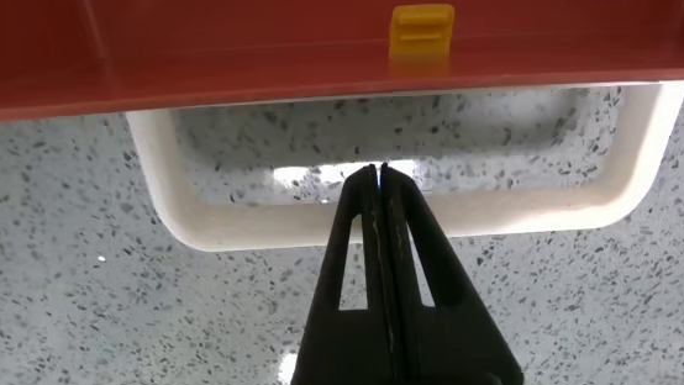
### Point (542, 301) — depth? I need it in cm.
18.9 centimetres

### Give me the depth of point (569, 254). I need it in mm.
178 millimetres

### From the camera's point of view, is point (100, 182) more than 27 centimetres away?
Nope

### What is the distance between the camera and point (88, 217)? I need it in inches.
6.2 inches

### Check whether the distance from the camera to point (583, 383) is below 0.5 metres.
Yep

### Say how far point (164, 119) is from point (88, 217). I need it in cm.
5.9 centimetres

